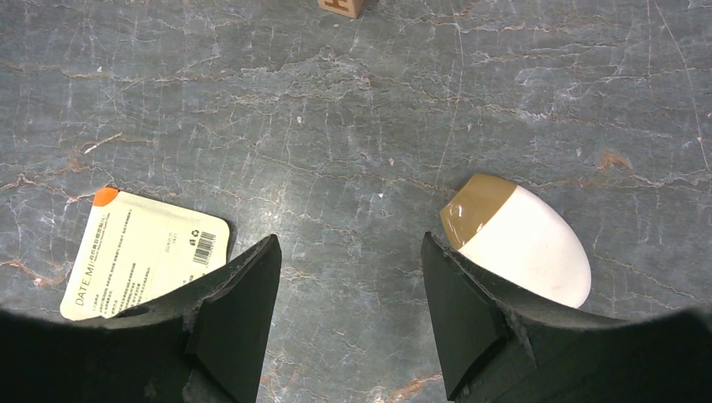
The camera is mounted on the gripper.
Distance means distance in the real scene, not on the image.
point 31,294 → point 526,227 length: 35.7cm.
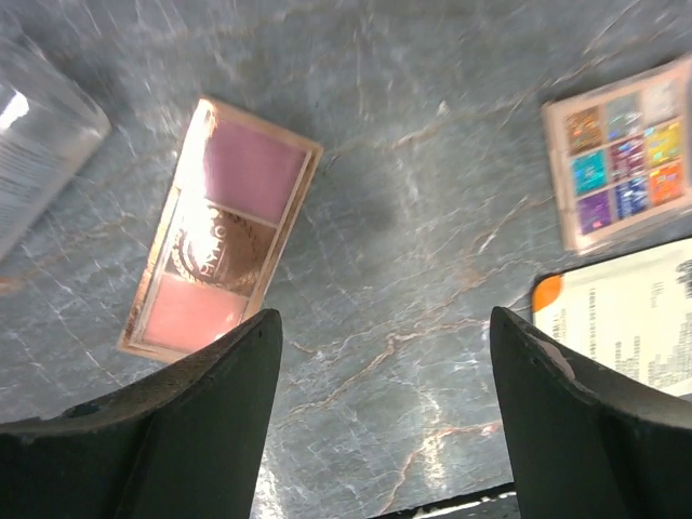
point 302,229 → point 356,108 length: 5.3cm.
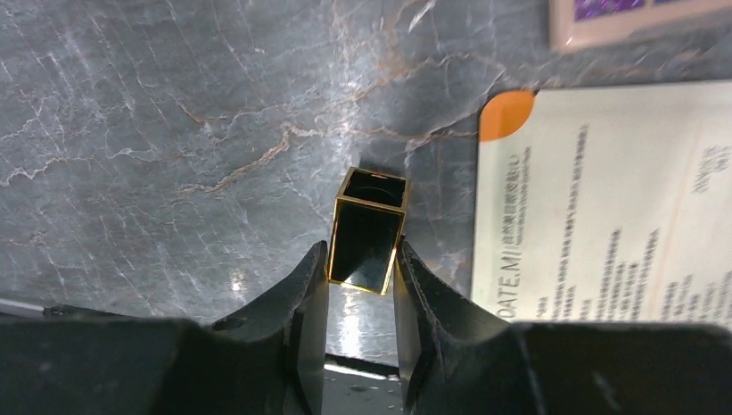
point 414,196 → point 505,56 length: 5.7cm.
